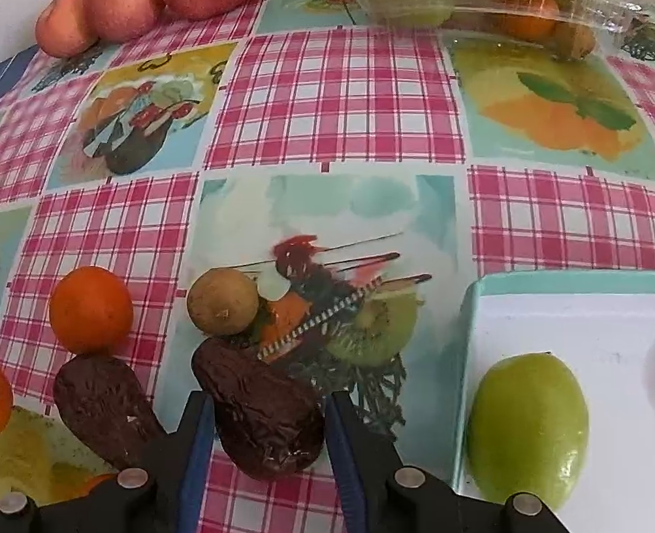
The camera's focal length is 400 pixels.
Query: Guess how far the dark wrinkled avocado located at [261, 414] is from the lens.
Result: 10.7 centimeters
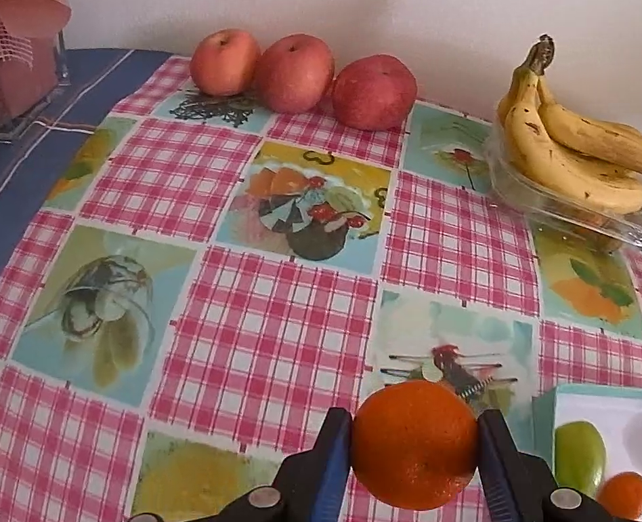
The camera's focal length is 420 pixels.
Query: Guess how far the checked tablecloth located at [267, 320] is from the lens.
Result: 26.2 centimeters
